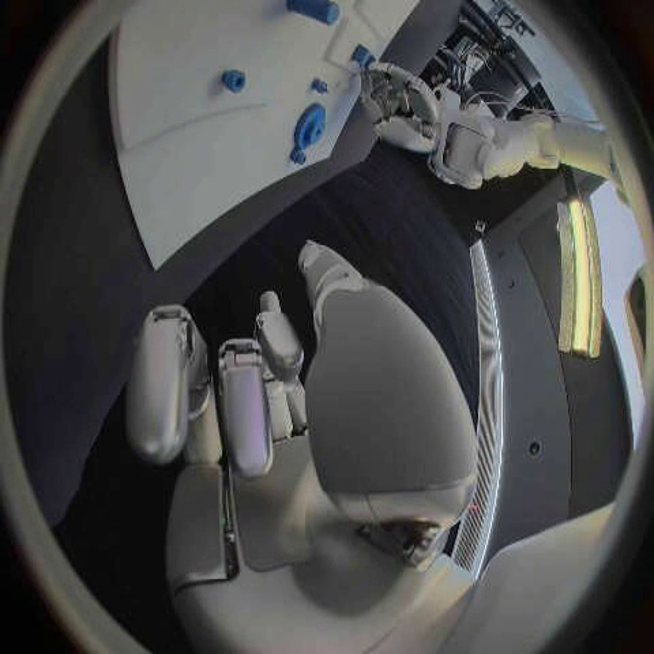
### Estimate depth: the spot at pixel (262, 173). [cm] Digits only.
21.1

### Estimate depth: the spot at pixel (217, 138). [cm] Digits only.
11.2

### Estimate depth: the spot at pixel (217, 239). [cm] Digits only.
22.3

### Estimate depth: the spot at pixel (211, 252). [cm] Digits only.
23.2

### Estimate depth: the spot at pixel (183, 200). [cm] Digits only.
12.7

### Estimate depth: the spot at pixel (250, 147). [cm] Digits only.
15.6

